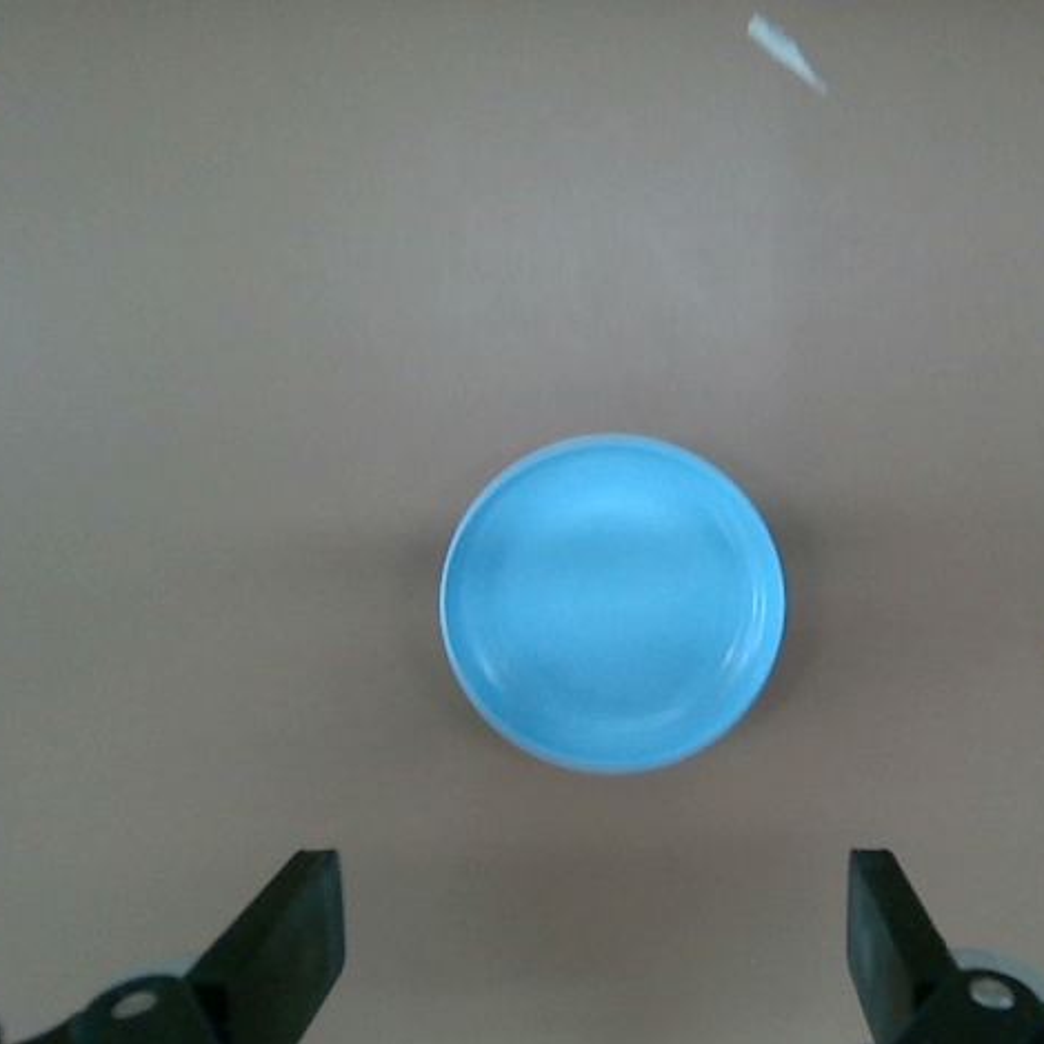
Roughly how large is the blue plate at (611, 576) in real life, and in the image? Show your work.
Real size ≈ 19.6 cm
Edge pixels: (440, 604), (783, 604)
Apparent size = 783 - 440 = 343 px
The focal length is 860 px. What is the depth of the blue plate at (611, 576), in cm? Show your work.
Distance = focal length * real size / apparent size = 860 * 19.6 / 343 = 49.1 cm
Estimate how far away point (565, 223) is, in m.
0.477
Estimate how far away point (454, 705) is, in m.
0.527
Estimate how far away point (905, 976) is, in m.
0.115
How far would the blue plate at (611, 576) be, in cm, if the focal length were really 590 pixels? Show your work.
Distance = focal length * real size / apparent size = 590 * 19.6 / 343 = 33.7 cm
